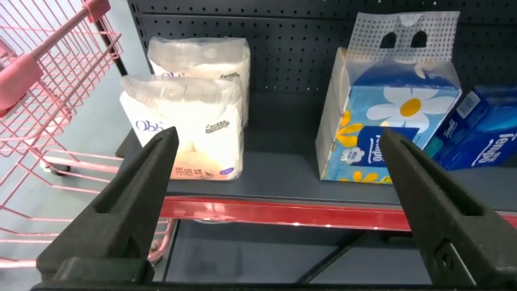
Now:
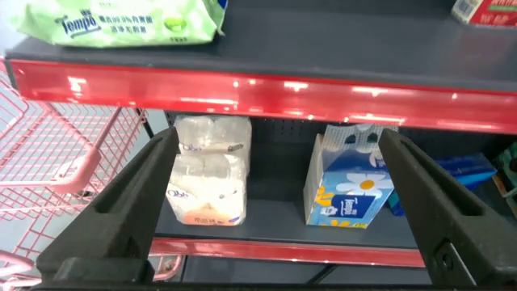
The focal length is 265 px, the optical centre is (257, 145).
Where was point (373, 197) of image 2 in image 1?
[416, 130]
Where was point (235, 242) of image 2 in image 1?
[227, 199]
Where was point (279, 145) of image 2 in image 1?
[285, 94]
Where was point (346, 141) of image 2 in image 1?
[383, 45]
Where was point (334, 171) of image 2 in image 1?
[366, 85]
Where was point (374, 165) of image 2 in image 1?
[422, 76]
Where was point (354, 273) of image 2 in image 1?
[371, 255]
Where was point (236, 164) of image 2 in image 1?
[228, 87]
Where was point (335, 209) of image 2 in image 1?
[361, 153]
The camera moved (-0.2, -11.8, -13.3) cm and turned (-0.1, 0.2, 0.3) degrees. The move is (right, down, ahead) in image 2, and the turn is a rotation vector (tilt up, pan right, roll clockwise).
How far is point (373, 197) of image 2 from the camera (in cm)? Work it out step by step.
Match in image 1: (416, 130)
Lens distortion: small
Without the rotation = (416, 130) rotated by (0.1, -0.2, -0.3) degrees = (415, 129)
Disparity in y = 129 - 197 = -68 px
Pixels from centre = 129 - 145 = -16 px
Depth = (focal length * move down - pixels from centre * move ahead) / disparity = (265 * (-11.8) - (-16) * (-13.3)) / (-68) = (-3127 - 212.8) / (-68) = -3339.8 / (-68) = 49.1 cm
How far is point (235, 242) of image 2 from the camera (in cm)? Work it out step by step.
Match in image 1: (227, 199)
Lens distortion: small
Without the rotation = (227, 199) rotated by (0.1, -0.2, -0.3) degrees = (226, 199)
Disparity in y = 199 - 242 = -43 px
Pixels from centre = 199 - 145 = 54 px
Depth = (focal length * move down - pixels from centre * move ahead) / disparity = (265 * (-11.8) - 54 * (-13.3)) / (-43) = (-3127 - (-718.2)) / (-43) = -2408.8 / (-43) = 56.0 cm
